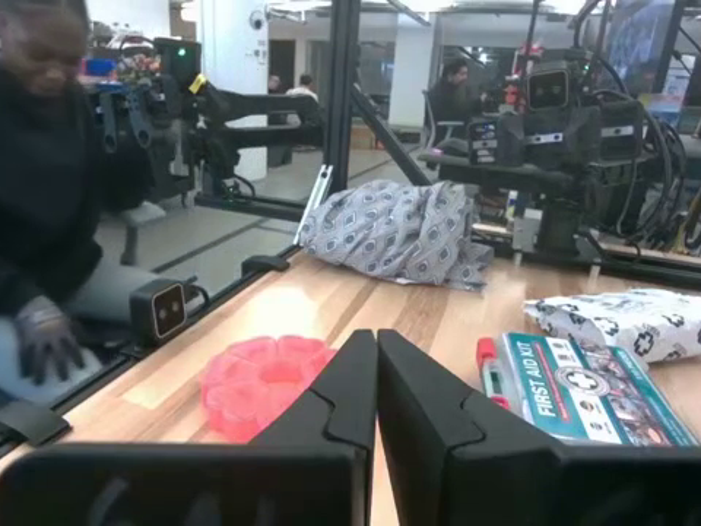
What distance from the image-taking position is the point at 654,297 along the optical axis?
0.516m

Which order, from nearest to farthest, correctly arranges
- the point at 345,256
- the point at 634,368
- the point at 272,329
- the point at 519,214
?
the point at 634,368 → the point at 272,329 → the point at 345,256 → the point at 519,214

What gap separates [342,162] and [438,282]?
0.937 feet

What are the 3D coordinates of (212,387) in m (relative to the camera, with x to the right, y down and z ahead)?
(-0.105, 0.095, 0.353)

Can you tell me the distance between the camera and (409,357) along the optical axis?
0.089 metres

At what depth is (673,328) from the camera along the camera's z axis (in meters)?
0.457

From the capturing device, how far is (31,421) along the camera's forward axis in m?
0.318

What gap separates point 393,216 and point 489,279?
0.163 meters

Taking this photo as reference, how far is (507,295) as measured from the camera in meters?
0.614

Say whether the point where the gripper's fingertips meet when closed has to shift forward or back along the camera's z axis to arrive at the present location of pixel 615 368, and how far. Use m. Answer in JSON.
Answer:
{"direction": "forward", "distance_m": 0.265}

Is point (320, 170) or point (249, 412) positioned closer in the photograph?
point (249, 412)

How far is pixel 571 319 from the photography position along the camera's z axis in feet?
1.529

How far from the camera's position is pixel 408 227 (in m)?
0.611

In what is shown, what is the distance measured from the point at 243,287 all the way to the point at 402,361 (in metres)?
0.506

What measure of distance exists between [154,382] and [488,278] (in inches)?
17.96

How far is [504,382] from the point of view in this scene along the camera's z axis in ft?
1.185

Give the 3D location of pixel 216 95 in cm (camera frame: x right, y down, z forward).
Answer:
(-24.0, -29.9, 84.1)

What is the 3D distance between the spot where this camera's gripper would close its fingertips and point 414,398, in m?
0.036

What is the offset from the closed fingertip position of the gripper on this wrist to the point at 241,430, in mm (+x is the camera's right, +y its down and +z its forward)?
(-81, 96, 214)

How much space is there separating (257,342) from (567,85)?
45.4 cm

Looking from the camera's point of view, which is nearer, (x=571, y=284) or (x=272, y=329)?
(x=272, y=329)

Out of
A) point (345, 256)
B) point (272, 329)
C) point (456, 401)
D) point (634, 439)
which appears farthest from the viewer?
point (345, 256)

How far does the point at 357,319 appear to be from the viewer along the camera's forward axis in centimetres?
51.9

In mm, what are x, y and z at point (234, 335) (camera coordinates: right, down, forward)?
(-115, 72, 464)

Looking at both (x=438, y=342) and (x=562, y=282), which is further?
(x=562, y=282)

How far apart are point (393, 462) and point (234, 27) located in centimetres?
454.9

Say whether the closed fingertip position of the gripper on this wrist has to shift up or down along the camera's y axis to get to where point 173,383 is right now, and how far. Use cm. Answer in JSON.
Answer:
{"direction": "down", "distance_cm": 8.1}
